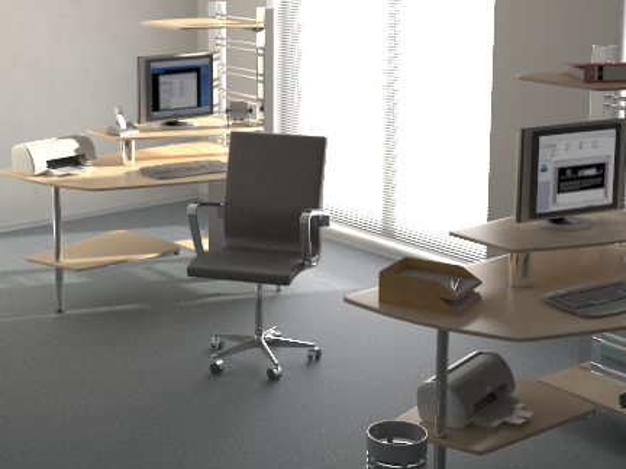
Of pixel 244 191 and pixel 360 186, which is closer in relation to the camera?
pixel 244 191

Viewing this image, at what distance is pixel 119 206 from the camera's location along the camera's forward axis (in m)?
8.98

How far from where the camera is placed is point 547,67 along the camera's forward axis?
265 inches

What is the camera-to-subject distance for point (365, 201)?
8.10m

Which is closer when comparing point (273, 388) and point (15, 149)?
point (273, 388)

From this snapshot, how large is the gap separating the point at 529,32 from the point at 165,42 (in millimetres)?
3082

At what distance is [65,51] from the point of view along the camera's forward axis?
8443 mm

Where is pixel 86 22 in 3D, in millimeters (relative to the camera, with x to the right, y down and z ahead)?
(-1523, -1424, 8498)

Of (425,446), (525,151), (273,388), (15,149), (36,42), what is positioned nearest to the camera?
(425,446)

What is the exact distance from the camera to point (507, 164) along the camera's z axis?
706 cm

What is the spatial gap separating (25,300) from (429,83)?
8.59 feet

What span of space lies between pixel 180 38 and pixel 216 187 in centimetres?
208

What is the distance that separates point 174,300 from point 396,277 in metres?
2.63

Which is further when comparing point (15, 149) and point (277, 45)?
point (277, 45)

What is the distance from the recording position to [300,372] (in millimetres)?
6048

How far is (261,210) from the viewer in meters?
6.19

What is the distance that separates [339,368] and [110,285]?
178 centimetres

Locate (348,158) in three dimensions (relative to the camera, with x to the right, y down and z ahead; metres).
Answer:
(0.22, -0.49, 8.20)

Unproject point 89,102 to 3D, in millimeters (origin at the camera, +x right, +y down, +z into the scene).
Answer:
(-1523, -900, 8641)

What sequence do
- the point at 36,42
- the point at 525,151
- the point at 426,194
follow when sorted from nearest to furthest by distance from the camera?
1. the point at 525,151
2. the point at 426,194
3. the point at 36,42

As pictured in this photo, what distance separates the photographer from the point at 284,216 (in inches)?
243

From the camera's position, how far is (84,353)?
6.24 meters

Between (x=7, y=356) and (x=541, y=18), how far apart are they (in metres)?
3.21
